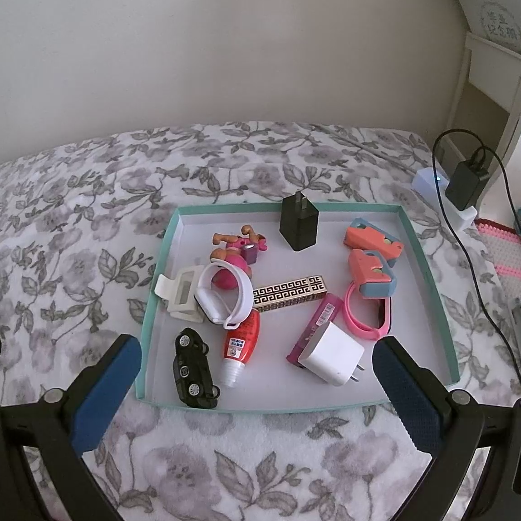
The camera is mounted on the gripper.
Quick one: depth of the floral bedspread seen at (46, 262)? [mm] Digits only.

333

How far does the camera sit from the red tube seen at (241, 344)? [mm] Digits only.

236

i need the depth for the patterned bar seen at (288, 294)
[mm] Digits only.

268

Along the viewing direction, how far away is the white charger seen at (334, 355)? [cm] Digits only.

21.1

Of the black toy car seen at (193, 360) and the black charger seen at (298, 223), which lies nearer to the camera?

black toy car

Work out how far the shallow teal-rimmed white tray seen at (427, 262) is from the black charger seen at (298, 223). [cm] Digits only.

15.2

